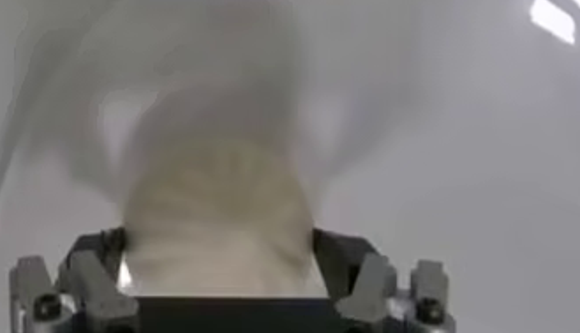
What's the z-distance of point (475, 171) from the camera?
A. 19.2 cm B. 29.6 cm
B
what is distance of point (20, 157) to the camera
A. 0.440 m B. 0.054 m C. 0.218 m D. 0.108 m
C
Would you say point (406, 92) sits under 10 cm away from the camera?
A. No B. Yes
A
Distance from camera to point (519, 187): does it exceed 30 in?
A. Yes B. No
B
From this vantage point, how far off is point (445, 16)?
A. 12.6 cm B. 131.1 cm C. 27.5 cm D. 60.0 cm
C
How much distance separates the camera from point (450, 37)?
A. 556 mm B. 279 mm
B
